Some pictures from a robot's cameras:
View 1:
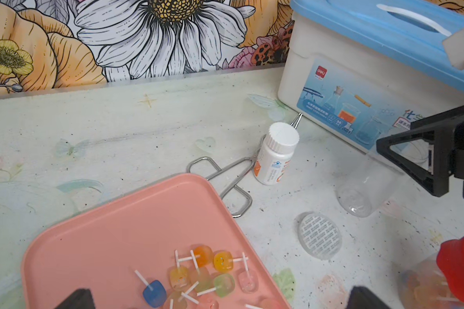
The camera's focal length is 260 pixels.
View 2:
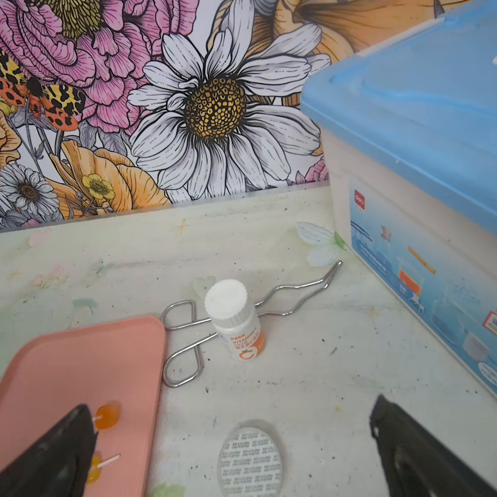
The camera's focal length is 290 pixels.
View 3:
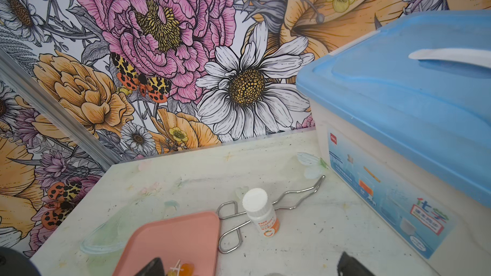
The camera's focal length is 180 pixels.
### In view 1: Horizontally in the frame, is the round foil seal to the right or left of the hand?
right

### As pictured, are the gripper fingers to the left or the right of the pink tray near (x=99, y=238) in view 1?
right

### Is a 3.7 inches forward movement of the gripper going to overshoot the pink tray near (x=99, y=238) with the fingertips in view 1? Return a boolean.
false

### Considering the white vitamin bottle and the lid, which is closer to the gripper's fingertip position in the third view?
white vitamin bottle

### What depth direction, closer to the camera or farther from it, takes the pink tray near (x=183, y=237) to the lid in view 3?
closer

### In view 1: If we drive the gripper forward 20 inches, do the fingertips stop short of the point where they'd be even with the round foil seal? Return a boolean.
false

